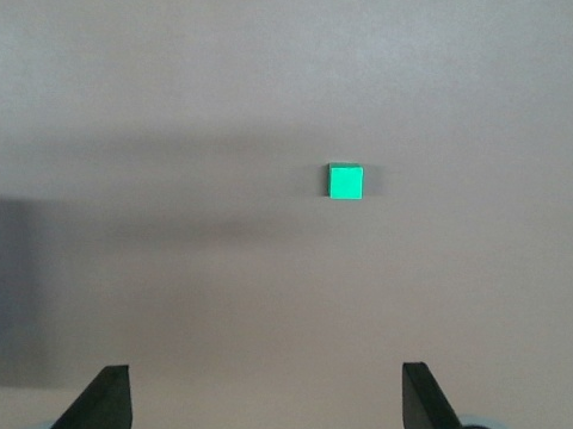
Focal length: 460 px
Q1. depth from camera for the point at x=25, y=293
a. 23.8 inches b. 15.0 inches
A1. a

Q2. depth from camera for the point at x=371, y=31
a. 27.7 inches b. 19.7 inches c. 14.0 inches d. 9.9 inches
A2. b

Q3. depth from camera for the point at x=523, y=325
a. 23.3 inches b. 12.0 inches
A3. a

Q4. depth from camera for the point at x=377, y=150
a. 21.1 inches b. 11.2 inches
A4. a

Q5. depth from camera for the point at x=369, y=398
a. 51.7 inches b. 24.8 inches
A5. b

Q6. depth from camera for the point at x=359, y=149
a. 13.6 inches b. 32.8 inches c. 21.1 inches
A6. c

